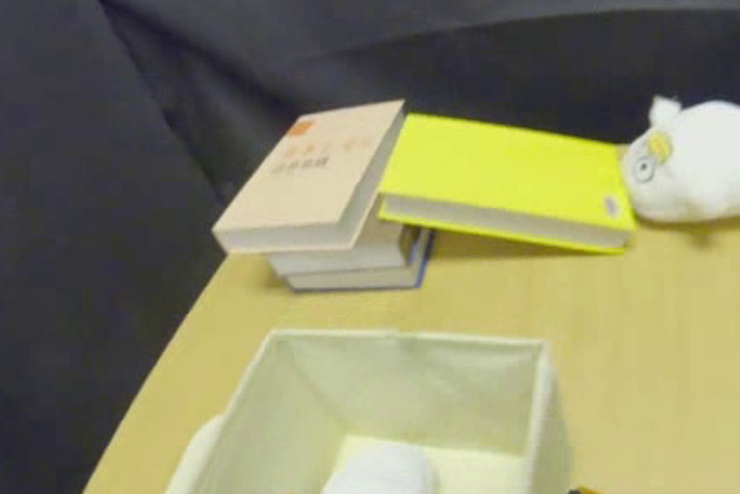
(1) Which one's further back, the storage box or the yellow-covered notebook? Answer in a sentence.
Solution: Checking the storage box against the yellow-covered notebook, the farther from the camera turns out to be the yellow-covered notebook.
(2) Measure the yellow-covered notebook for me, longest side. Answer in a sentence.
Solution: The longest measurement of the yellow-covered notebook is around 10 inches.
